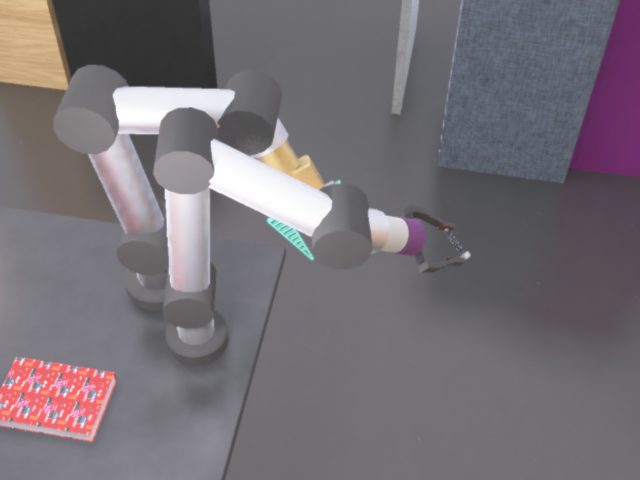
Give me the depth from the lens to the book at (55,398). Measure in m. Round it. 1.6 metres.
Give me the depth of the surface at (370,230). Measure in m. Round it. 1.4 metres.
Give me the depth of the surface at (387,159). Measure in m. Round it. 3.3 metres.
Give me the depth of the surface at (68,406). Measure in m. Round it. 1.6 metres.
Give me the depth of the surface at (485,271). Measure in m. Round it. 2.9 metres.
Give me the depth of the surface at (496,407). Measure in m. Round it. 2.6 metres.
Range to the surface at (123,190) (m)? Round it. 1.6 metres.
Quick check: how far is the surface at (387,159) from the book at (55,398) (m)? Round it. 1.9 metres.
